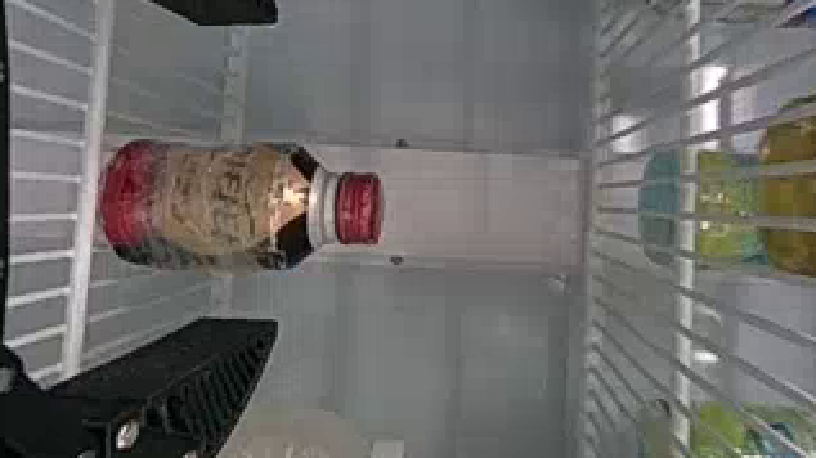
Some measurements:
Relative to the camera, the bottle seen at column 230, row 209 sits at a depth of 259 mm.
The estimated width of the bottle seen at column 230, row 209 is 60 mm.
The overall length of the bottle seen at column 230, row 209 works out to 132 mm.
